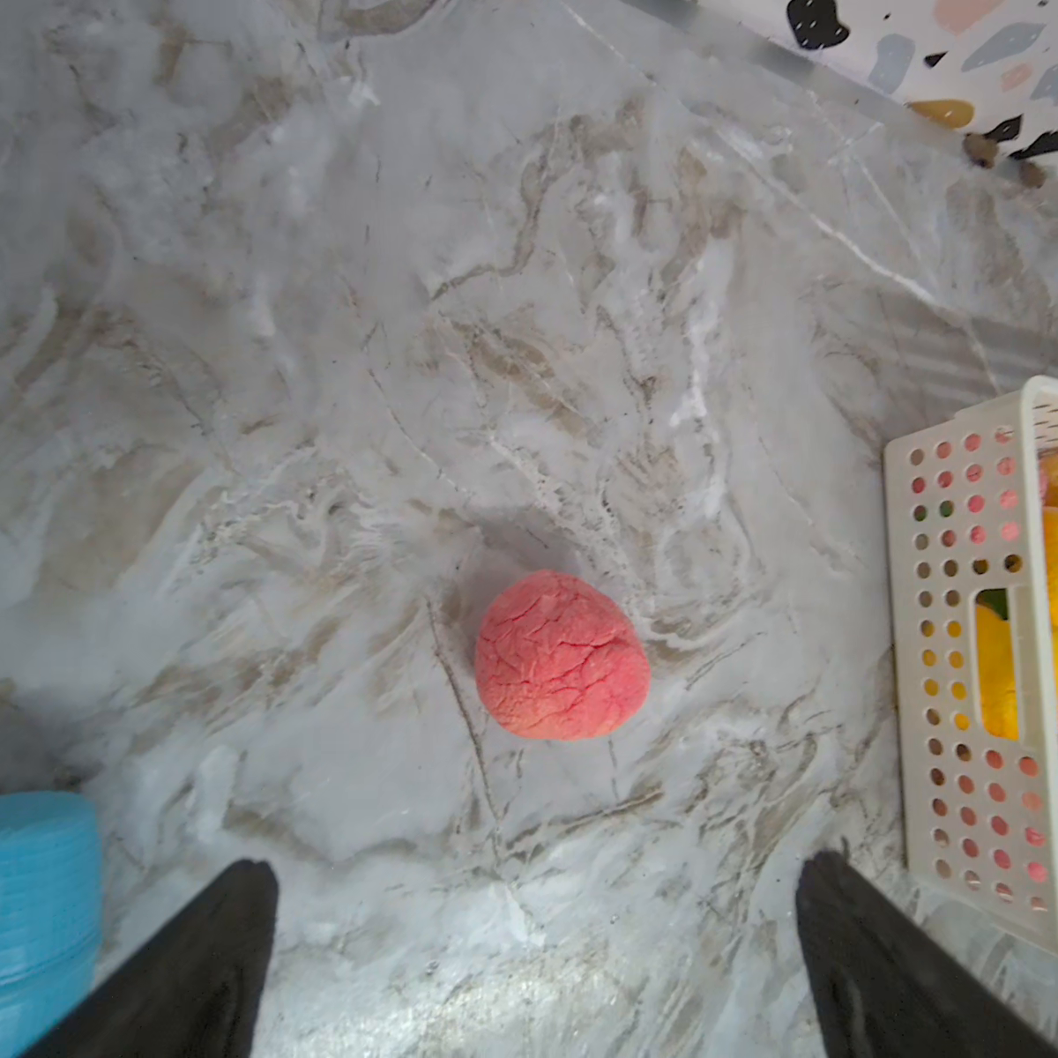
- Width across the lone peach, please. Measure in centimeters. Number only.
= 5.8
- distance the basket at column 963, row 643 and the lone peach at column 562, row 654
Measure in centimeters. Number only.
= 22.5
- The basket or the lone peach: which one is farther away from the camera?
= basket
